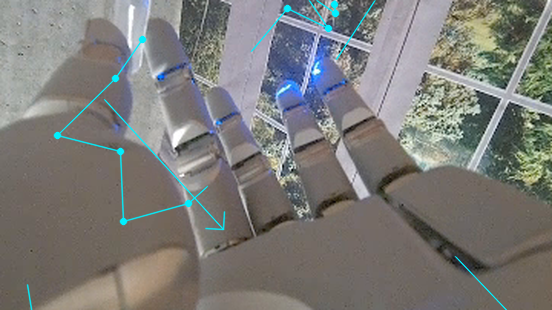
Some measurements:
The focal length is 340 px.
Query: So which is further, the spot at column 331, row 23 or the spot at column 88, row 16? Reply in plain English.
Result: The spot at column 88, row 16 is further.
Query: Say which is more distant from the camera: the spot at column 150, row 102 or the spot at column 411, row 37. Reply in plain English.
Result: The spot at column 150, row 102.
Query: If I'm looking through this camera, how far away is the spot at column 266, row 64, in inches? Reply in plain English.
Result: Approximately 29.0 in.
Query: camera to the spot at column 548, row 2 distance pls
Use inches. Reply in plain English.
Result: Approximately 16.5 in.
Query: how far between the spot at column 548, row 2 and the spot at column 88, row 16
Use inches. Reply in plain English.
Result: Approximately 34.5 in.
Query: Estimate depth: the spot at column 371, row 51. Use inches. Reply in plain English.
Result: Its depth is about 22.7 in.
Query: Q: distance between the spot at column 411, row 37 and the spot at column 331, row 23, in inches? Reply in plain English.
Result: Just about 6.0 in.
